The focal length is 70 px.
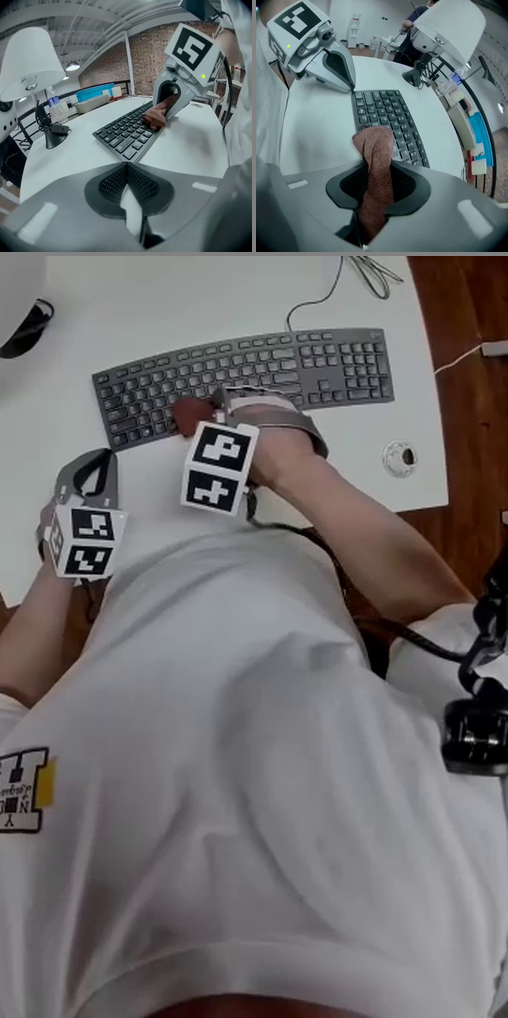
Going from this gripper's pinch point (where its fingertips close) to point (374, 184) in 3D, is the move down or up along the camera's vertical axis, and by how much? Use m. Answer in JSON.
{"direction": "down", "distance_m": 0.022}

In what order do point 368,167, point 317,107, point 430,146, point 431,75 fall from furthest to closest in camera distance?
1. point 431,75
2. point 430,146
3. point 317,107
4. point 368,167

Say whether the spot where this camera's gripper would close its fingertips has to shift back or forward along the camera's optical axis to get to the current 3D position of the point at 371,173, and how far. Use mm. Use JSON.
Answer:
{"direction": "back", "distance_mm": 21}

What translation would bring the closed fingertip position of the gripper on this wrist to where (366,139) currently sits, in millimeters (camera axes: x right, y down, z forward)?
(-10, -30, 3)

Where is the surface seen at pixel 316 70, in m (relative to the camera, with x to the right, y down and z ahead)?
(-0.108, -0.094, 0.080)

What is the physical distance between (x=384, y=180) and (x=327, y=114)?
5.97 inches

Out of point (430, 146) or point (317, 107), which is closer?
point (317, 107)

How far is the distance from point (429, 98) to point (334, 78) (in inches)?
13.69

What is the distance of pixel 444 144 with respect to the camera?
20.9 centimetres

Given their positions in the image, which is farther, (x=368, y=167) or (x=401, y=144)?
(x=401, y=144)

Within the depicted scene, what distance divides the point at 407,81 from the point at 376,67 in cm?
14.1

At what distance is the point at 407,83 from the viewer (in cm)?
27.2

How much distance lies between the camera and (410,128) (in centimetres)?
15.5

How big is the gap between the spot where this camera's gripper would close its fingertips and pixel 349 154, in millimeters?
44

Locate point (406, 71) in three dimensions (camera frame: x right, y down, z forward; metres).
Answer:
(0.130, -0.285, 0.327)

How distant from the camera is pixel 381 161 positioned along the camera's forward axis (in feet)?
0.312

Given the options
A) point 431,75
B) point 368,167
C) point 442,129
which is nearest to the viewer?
point 368,167

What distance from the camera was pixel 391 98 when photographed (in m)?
0.169

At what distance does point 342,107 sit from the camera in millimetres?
144

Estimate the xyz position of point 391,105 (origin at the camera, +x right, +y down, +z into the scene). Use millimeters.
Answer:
(21, -46, 163)

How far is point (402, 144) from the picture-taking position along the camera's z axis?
0.134m

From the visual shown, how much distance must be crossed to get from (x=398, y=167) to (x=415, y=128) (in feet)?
0.356

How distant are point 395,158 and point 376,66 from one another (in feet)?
1.088

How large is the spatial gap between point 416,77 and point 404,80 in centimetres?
5.0

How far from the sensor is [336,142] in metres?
0.117

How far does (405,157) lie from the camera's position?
0.127 m

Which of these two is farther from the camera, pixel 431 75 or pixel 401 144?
pixel 431 75
